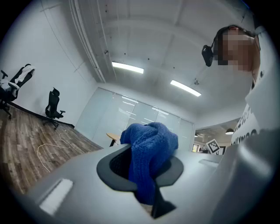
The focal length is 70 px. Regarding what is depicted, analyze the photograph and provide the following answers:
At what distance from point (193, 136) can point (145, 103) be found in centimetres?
286.8

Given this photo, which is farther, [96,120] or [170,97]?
[170,97]

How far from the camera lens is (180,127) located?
105.55 inches

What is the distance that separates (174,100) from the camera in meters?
3.103

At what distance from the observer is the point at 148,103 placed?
9.646 feet

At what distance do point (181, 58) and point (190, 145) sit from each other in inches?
147.92

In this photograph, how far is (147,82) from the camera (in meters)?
3.274

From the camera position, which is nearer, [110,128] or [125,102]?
[110,128]

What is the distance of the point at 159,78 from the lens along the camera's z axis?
284.2 cm

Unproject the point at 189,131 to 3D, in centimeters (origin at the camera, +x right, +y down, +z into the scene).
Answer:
(249.6, 100.7, 266.3)

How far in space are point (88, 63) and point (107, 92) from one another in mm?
1639

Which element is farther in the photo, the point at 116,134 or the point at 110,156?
the point at 116,134

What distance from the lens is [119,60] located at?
8.656ft

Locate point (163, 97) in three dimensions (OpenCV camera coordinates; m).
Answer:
(1.229, -0.625, 3.095)

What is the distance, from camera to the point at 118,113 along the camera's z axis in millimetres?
2716

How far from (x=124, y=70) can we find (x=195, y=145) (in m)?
5.138

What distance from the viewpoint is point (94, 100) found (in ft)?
9.323

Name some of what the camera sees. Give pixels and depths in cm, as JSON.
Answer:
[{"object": "cloth", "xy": [151, 153], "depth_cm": 6.1}]
